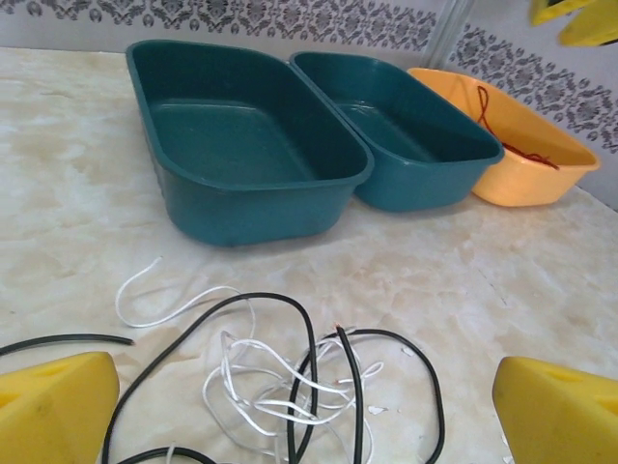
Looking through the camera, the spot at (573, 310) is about 32.4 centimetres away.
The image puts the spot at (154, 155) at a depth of 23.6 centimetres.
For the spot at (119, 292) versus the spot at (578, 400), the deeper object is the spot at (119, 292).
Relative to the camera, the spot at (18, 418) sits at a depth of 6.4 centimetres.
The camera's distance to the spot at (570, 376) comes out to 7.9 centimetres.
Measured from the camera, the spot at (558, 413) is 7.2 centimetres away.
